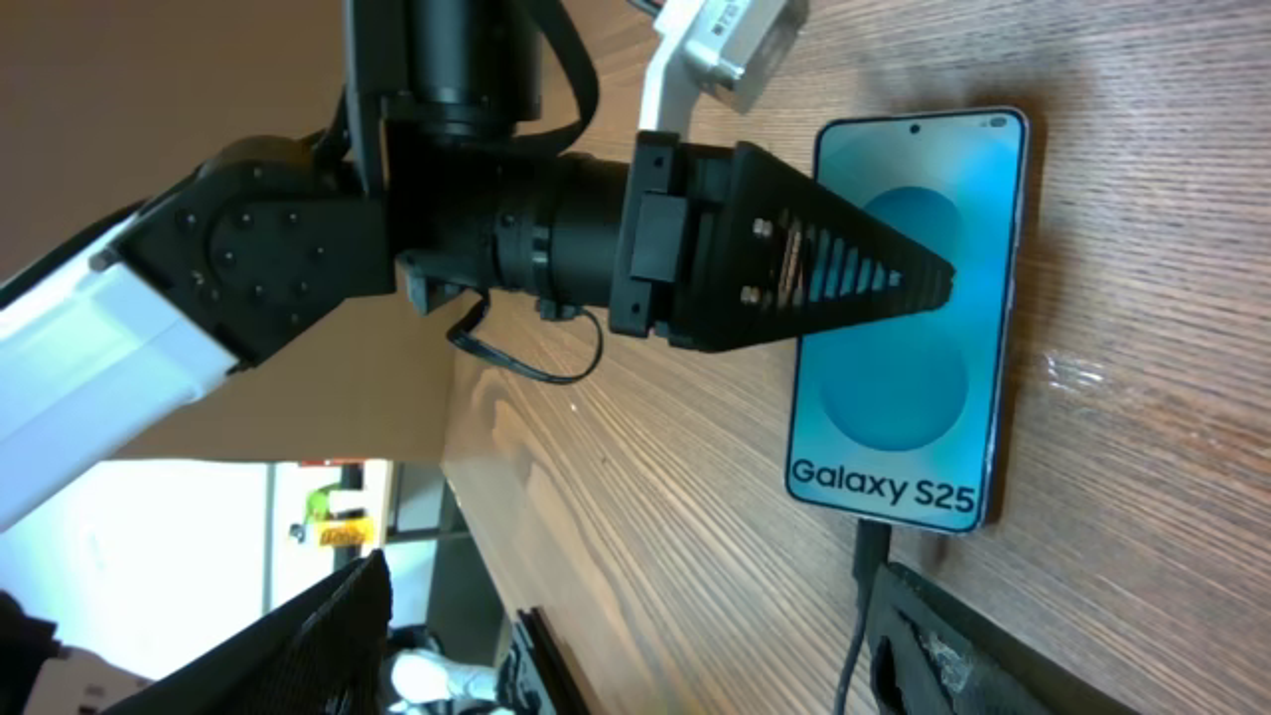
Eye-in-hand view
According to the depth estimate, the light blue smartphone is 0.24 m from the camera.
